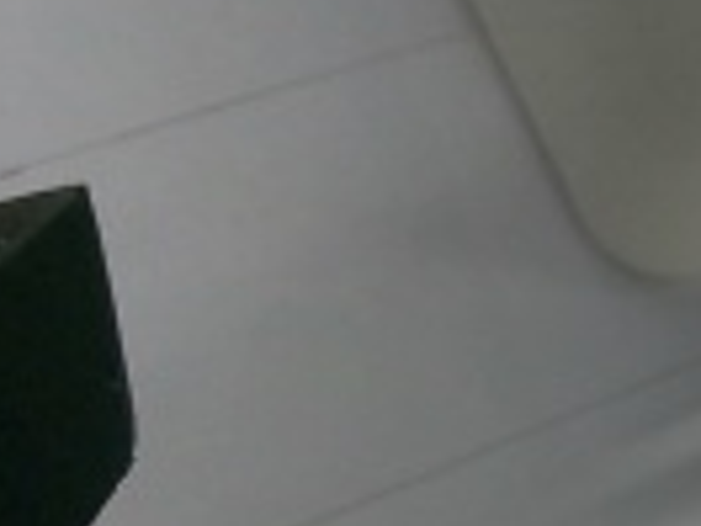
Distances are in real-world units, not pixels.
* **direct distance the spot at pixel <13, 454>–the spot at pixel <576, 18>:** 0.128 m.
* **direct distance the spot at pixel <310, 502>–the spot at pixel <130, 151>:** 0.086 m.
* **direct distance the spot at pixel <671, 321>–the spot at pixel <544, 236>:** 0.031 m.
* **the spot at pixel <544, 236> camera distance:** 0.226 m.
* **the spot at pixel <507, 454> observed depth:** 0.202 m.
